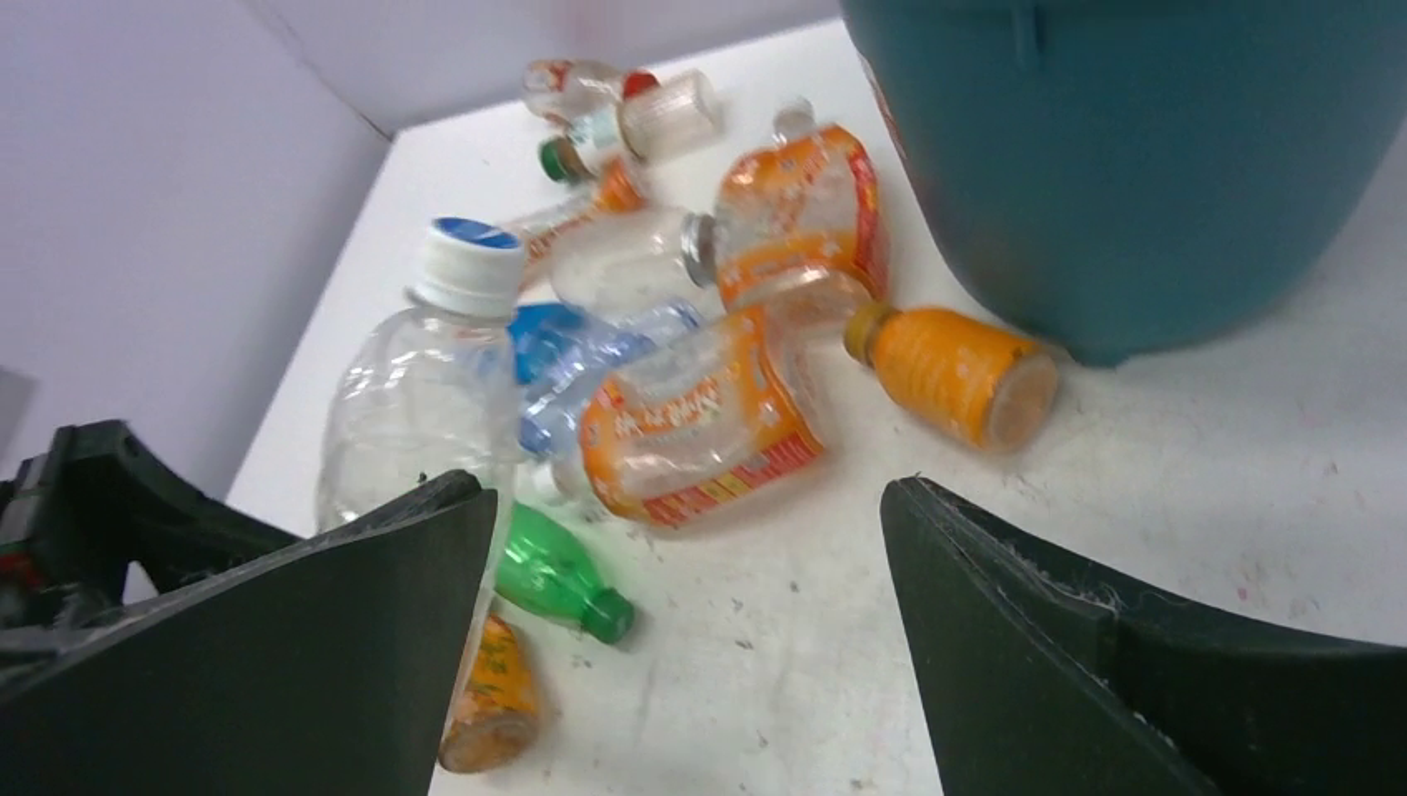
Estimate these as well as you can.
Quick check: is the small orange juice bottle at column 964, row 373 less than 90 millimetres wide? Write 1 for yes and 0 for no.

1

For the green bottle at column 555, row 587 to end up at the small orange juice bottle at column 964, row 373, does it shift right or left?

right

